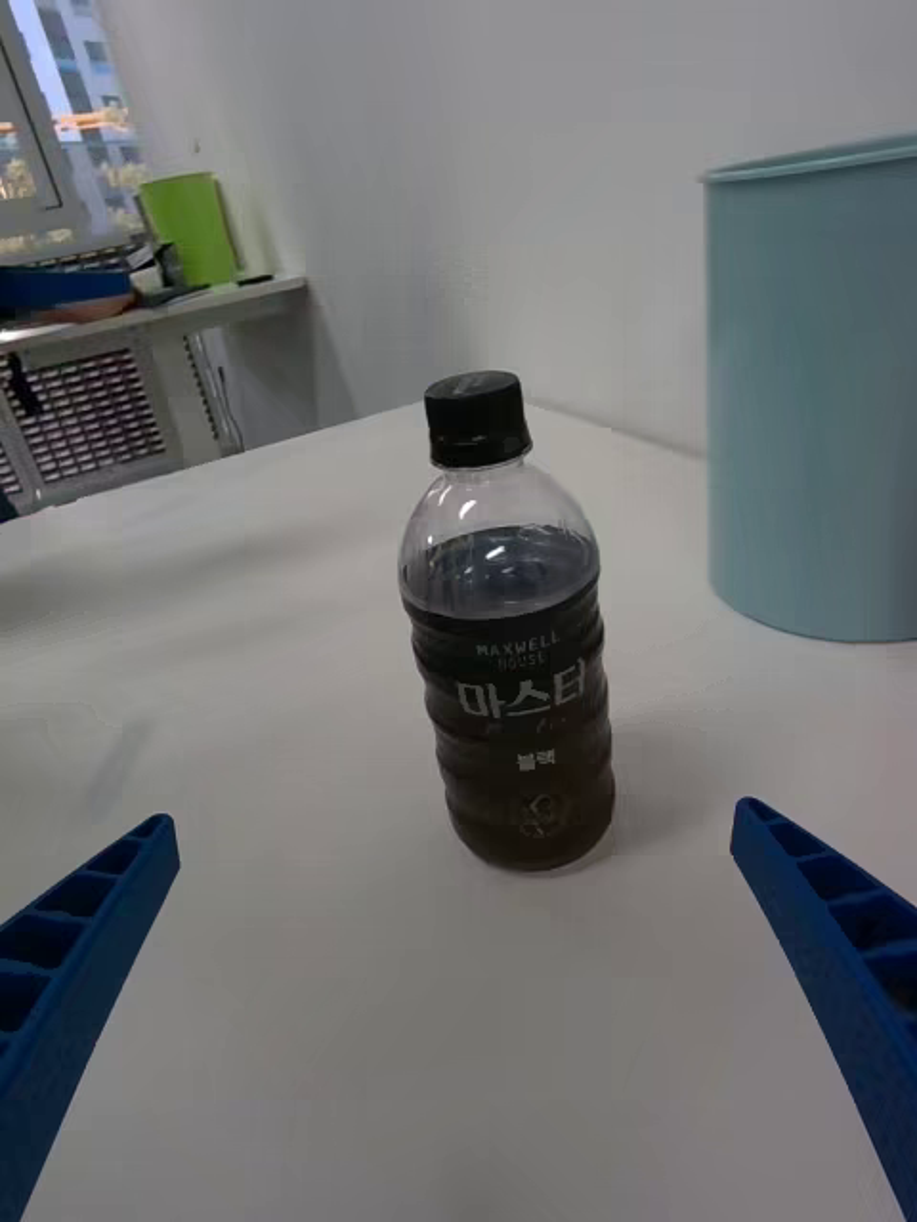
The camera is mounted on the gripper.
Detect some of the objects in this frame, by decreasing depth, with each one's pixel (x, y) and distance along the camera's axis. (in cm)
- green container: [186, 212]; 166.9 cm
- light blue bin: [812, 256]; 30.8 cm
- dark coffee bottle: [499, 564]; 23.1 cm

